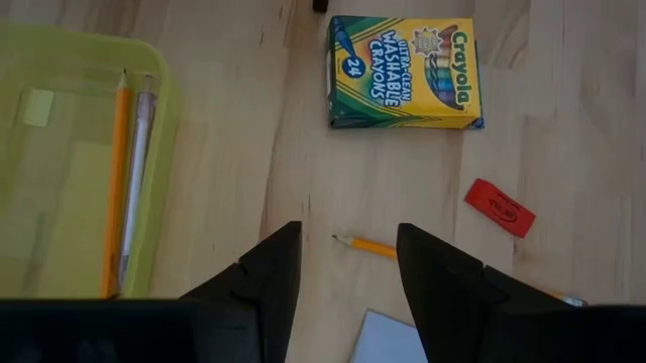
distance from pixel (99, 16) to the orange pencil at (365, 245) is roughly 24.6 centimeters
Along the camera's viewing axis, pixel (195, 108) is 22.3 centimeters out.
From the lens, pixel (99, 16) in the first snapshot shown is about 22.7 centimeters away.
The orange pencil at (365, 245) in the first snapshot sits 22.4 centimeters from the camera.
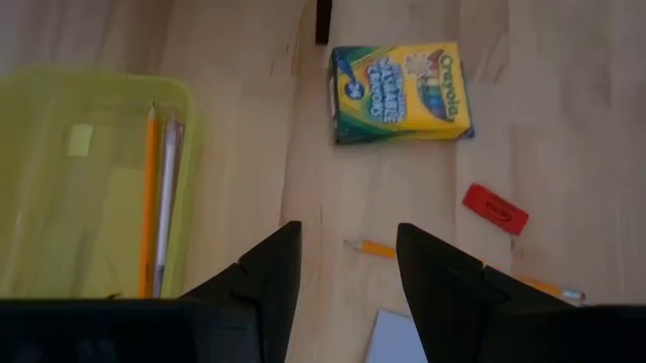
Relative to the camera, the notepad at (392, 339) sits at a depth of 23.9 centimeters.
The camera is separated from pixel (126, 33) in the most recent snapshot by 26.3 centimeters.
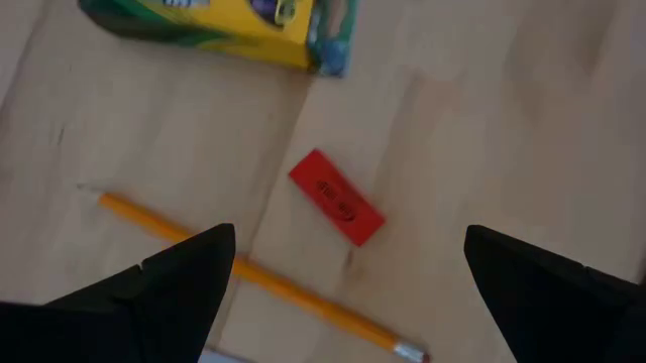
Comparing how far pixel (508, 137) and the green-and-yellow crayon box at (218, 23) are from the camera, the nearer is the green-and-yellow crayon box at (218, 23).
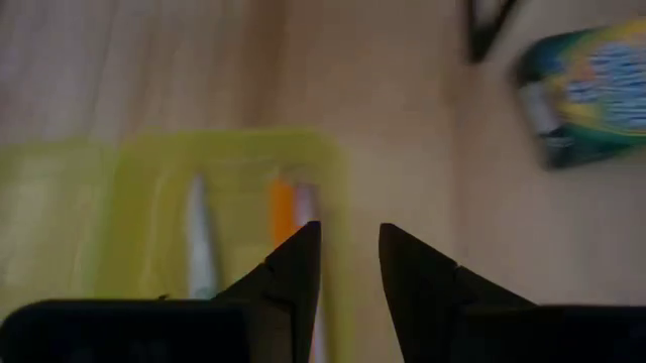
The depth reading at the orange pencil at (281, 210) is 18.7 centimeters.
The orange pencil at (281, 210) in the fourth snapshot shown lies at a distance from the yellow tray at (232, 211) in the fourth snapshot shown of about 3.1 centimeters.
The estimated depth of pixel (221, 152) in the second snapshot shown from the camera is 25.1 centimeters.
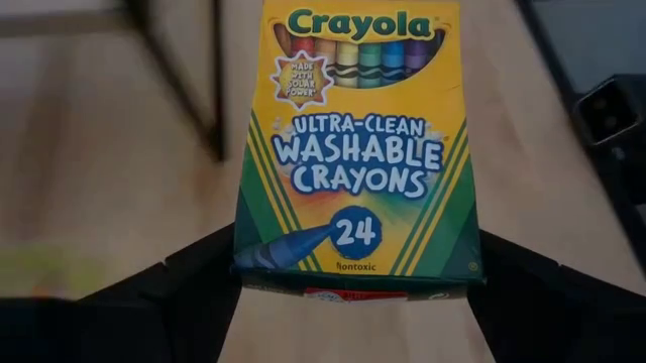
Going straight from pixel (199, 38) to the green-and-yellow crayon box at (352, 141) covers 27.6 centimeters.
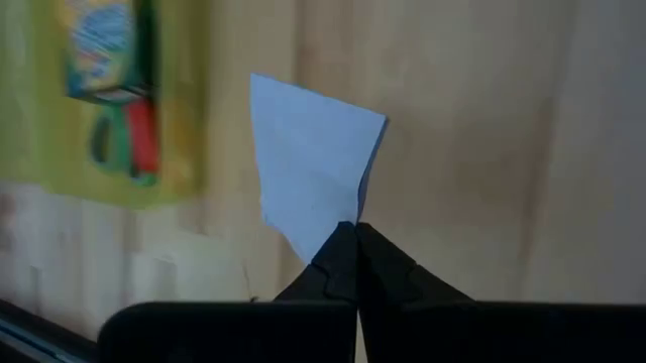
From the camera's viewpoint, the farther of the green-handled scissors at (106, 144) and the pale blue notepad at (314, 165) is the green-handled scissors.
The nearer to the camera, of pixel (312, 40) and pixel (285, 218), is pixel (285, 218).
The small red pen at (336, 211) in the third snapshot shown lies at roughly 15.7 centimeters from the camera.
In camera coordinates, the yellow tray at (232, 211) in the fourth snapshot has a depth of 19.4 centimeters.
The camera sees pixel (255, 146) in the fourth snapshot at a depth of 20.2 centimeters.
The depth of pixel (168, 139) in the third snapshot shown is 15.4 centimeters.
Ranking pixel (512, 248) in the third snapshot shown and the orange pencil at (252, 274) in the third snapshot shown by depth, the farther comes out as the orange pencil at (252, 274) in the third snapshot shown.
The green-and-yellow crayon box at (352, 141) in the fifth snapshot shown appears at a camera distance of 9.8 centimeters.
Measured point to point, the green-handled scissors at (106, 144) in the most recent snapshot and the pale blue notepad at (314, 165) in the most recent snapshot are 19.7 centimeters apart.
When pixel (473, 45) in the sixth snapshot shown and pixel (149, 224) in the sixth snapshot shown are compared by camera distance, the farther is pixel (149, 224) in the sixth snapshot shown.
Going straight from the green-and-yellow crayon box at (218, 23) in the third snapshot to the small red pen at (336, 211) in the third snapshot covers 9.7 centimeters.
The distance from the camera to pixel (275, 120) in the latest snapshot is 13.3 centimeters.
